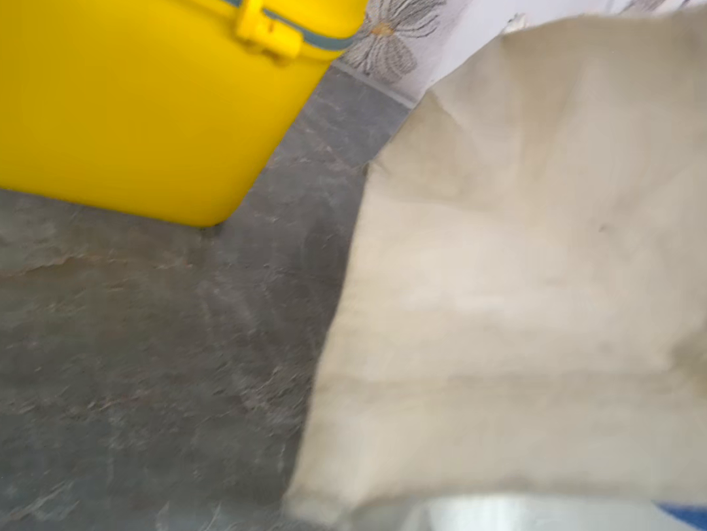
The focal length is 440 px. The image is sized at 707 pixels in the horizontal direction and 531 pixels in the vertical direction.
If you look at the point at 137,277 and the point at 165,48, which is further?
the point at 137,277

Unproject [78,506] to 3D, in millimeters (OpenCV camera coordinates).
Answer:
(-97, 79, 154)

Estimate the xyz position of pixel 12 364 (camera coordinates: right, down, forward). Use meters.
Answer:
(-0.122, 0.033, 0.159)

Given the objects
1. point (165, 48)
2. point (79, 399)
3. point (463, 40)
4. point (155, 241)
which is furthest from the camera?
point (463, 40)

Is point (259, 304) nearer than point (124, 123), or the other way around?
point (124, 123)

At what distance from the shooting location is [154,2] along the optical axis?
0.125 m

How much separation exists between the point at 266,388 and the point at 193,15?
146 millimetres

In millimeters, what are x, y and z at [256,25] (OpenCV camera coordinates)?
(-28, -65, 130)

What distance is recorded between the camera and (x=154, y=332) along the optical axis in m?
0.189

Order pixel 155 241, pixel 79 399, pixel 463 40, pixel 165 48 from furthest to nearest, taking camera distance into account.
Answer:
pixel 463 40, pixel 155 241, pixel 79 399, pixel 165 48

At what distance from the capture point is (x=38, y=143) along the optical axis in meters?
0.158

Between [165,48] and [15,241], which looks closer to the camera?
[165,48]

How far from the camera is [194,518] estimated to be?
172 millimetres

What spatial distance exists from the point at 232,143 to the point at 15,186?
85mm

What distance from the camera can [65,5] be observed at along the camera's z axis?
12.4 centimetres

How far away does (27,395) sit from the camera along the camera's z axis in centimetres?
15.8

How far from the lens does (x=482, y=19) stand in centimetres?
44.0

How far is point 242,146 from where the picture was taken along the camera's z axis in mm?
172

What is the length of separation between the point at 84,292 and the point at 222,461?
86 mm

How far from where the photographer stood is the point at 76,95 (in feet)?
0.473

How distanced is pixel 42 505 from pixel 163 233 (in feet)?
0.356

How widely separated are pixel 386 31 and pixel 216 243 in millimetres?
239

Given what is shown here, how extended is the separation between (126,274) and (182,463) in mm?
78
